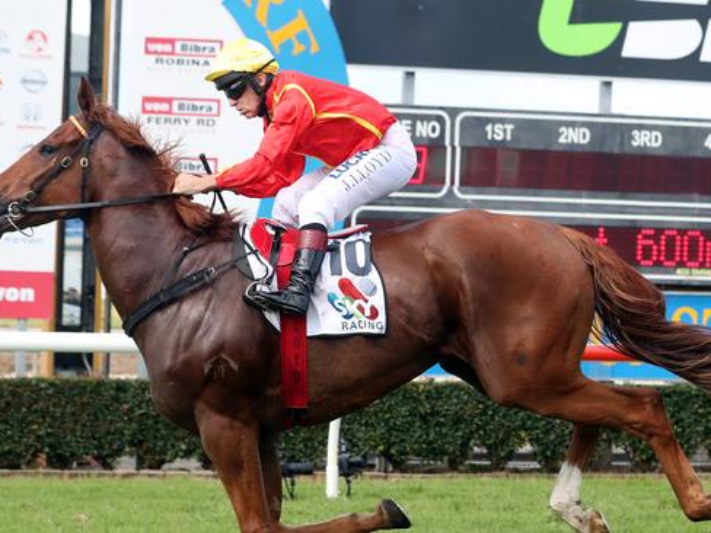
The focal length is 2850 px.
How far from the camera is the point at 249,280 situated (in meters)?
8.85

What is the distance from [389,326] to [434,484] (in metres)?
6.20

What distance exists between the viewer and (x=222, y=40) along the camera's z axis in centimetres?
1845

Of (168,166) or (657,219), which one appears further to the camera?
(657,219)

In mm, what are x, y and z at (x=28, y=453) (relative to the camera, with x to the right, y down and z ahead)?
(-1850, 1059, 16128)

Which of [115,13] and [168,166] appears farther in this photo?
[115,13]

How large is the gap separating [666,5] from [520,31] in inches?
42.1

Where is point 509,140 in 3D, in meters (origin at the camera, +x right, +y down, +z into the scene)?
(0.99, -0.81, 18.45)

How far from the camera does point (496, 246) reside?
29.6 feet

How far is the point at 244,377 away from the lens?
866 centimetres

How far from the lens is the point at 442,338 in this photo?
9.10 m

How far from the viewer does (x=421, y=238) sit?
29.8 feet

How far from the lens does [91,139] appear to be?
30.3 feet

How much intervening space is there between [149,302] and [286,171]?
2.62ft

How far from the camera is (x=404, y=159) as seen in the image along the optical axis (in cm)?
942

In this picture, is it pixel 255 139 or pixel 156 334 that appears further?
pixel 255 139

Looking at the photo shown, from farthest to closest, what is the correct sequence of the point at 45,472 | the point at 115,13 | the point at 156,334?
the point at 115,13 → the point at 45,472 → the point at 156,334

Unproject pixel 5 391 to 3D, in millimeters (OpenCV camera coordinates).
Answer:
(-1992, 708, 16205)

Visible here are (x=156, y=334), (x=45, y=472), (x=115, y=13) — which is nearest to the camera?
(x=156, y=334)

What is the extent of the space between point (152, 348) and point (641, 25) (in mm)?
11211

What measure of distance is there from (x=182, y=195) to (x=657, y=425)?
171 cm

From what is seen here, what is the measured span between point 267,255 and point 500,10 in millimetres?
10588

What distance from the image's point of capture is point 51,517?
37.9 ft
